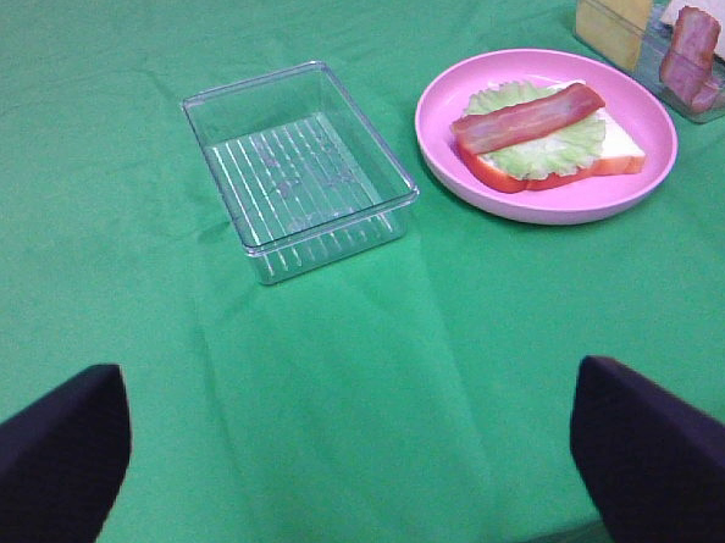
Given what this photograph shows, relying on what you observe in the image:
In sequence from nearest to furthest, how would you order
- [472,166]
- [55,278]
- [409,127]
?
1. [55,278]
2. [472,166]
3. [409,127]

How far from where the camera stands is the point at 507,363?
0.40 meters

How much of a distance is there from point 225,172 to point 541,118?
0.27 m

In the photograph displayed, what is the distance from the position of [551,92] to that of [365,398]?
327mm

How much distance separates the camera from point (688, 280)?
439 millimetres

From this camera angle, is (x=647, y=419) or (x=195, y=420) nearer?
(x=647, y=419)

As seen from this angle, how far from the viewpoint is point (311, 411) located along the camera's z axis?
0.38 meters

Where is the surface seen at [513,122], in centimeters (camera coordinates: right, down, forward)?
(12.6, -12.5, 50.3)

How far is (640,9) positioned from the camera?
542mm

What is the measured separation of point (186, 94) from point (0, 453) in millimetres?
555

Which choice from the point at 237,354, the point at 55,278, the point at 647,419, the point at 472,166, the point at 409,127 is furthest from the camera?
the point at 409,127

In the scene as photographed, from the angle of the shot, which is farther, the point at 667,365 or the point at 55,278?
the point at 55,278

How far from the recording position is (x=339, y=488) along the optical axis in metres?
0.35

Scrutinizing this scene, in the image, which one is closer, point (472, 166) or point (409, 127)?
point (472, 166)

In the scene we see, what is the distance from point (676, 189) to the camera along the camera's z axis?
0.49m

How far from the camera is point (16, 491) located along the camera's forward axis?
0.08 metres

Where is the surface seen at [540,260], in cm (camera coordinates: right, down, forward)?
(13.2, -0.8, 45.2)

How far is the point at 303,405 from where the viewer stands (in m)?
0.38

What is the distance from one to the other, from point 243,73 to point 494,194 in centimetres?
29.3

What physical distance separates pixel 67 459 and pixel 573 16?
27.43 inches

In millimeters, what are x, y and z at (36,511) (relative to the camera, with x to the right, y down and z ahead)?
(-47, 35, 88)

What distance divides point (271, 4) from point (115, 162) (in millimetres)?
293

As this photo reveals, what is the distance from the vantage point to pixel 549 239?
0.46 metres
